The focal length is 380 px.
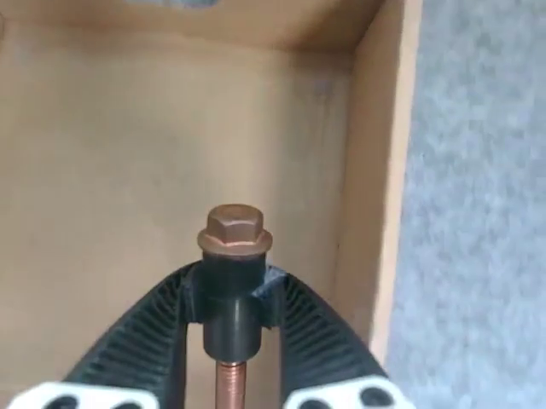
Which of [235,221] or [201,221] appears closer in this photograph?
[235,221]

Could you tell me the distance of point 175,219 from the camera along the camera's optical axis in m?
0.19

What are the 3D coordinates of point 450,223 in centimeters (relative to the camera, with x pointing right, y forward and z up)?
(8.0, 17.9, -0.9)

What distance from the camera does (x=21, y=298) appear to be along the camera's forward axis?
186 millimetres

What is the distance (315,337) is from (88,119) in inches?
6.31

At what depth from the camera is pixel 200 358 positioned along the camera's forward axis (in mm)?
184

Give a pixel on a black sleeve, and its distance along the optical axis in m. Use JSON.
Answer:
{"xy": [231, 319], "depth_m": 0.112}

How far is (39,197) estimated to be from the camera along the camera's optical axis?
19.0cm

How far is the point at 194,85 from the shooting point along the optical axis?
18.9 centimetres

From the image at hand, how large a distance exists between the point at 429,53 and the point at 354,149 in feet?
0.20

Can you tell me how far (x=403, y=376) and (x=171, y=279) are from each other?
12.3 cm

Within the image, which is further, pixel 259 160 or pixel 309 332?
pixel 259 160

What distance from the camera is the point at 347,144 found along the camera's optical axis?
7.27 inches

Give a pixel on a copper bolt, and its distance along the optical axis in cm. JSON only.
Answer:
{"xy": [235, 233], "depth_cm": 10.7}

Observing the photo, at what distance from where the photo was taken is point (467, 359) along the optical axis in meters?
0.17

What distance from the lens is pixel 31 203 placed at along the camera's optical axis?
19.0 cm

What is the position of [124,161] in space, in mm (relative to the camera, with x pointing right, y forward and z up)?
(-76, 189, 21)

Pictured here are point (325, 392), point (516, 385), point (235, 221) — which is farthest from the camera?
point (516, 385)

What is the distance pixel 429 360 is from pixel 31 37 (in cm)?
24.9
